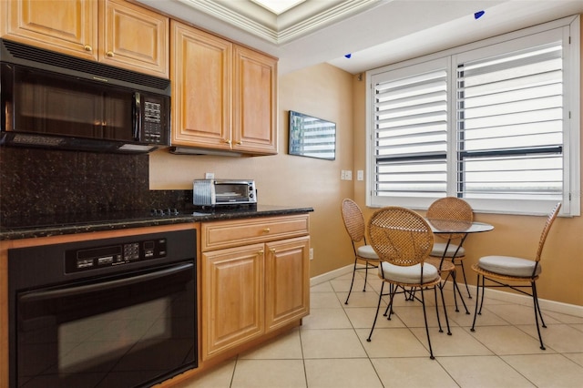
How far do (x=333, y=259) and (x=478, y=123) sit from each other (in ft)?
6.85

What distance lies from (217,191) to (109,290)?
3.22 feet

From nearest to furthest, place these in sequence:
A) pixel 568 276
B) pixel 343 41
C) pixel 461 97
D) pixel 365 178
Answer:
pixel 343 41, pixel 568 276, pixel 461 97, pixel 365 178

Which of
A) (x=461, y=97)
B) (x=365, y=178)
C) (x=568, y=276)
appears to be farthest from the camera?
(x=365, y=178)

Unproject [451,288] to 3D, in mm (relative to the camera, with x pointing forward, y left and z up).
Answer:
(3244, -1679, -990)

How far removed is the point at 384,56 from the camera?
347 centimetres

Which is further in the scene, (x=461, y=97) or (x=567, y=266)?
(x=461, y=97)

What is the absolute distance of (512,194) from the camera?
2893 mm

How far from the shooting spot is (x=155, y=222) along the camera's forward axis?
1.52 meters

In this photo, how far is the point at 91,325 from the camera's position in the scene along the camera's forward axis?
1356mm

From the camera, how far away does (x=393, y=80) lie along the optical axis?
144 inches

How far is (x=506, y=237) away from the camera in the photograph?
294 centimetres

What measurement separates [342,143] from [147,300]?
2934mm

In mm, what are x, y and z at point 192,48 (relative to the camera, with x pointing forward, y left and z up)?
(2002, 640, 941)

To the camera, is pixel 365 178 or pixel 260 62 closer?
pixel 260 62

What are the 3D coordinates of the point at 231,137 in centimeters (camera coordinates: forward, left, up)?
(224, 43, 41)

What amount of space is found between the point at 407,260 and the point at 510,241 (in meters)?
1.54

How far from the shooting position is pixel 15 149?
1619mm

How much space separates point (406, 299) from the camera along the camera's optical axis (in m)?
2.97

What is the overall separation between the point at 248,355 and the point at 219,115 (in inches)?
63.7

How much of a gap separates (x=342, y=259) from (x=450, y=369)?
1.98 metres

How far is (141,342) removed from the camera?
4.97ft

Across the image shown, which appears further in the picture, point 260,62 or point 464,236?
point 464,236
